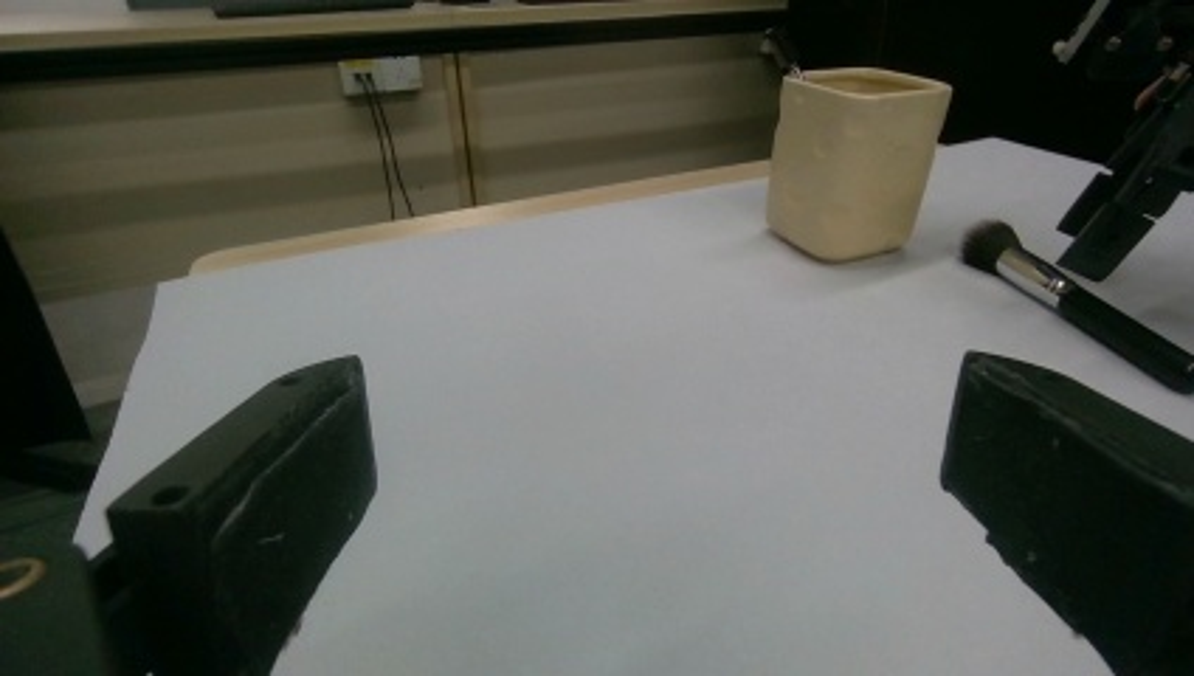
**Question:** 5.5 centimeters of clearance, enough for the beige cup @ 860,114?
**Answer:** no

